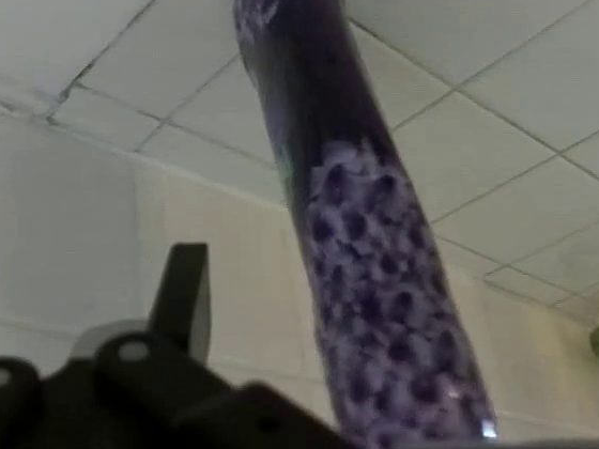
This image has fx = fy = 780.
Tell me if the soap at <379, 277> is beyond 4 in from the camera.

Yes.

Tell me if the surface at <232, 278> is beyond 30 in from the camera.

No.

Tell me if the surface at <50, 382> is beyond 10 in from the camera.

No.

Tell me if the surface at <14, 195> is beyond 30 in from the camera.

No.

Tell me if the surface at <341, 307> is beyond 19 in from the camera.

No.

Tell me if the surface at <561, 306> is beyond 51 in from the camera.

No.

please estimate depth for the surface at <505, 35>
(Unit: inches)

The surface at <505, 35> lies at roughly 15.6 in from the camera.

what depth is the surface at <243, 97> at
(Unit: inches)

Looking through the camera, the surface at <243, 97> is about 16.1 in away.

